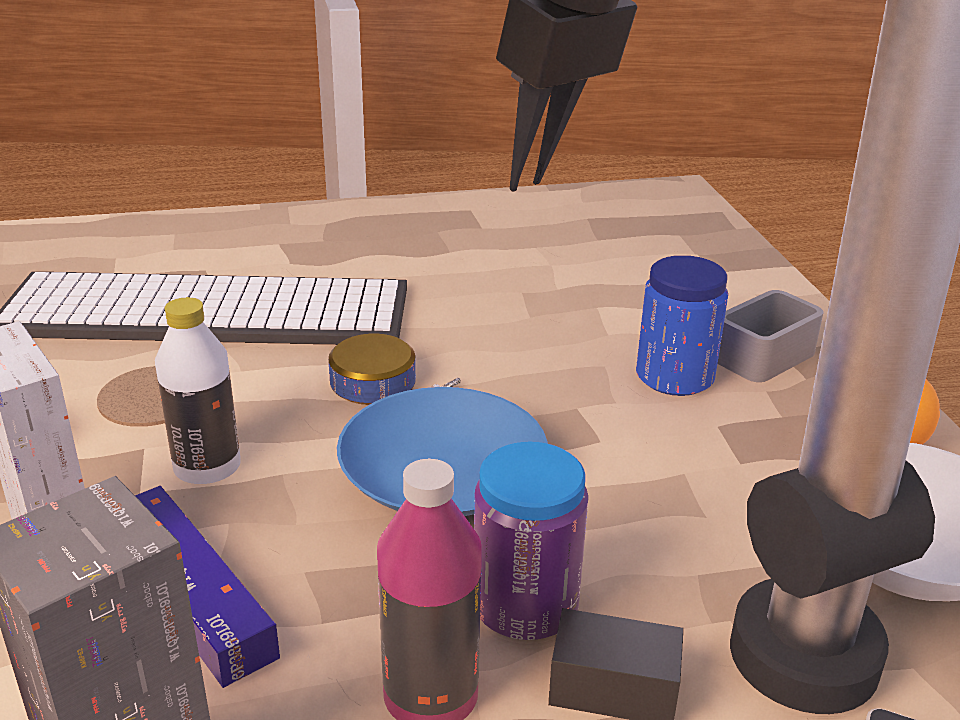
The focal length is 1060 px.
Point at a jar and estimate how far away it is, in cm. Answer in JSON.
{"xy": [682, 325], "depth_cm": 99.4}
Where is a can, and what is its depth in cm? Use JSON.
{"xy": [371, 368], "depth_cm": 101.0}
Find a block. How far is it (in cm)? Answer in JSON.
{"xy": [616, 666], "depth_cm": 68.9}
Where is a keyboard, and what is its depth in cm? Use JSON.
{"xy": [223, 301], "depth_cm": 115.5}
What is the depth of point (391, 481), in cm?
91.2
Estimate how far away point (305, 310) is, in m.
1.148
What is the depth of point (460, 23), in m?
3.817
